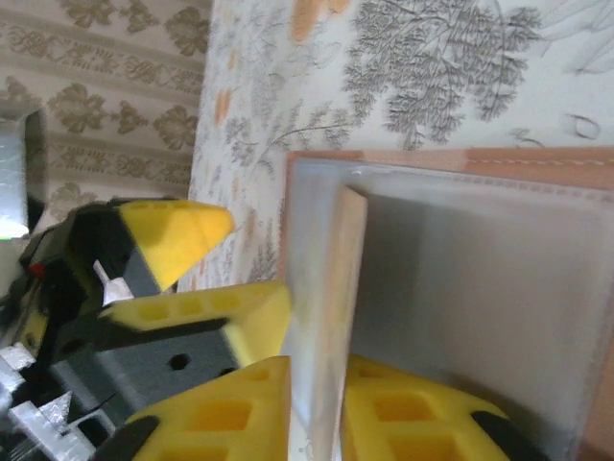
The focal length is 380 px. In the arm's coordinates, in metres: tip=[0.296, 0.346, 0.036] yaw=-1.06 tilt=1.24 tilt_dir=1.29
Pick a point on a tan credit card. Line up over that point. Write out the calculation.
Tan credit card: pixel (342, 270)
Spot straight below the gripper: (393, 368)
Error right in the image ≈ -0.004 m
Error up in the image ≈ 0.028 m
Image right, in the arm's axes = (cos(yaw), sin(yaw)) = (cos(-1.06), sin(-1.06)) = (0.489, -0.872)
Image up, in the arm's axes = (-sin(yaw), cos(yaw)) = (0.872, 0.489)
Move = error right * image right + error up * image up = -0.004 * (0.489, -0.872) + 0.028 * (0.872, 0.489) = (0.022, 0.017) m
Goal = tip + move = (0.296, 0.346) + (0.022, 0.017) = (0.318, 0.363) m
Distance to move = sqrt(0.022^2 + 0.017^2) = 0.028 m
Lined up to begin with (within 0.02 m)? 0.028 >= 0.02, so no
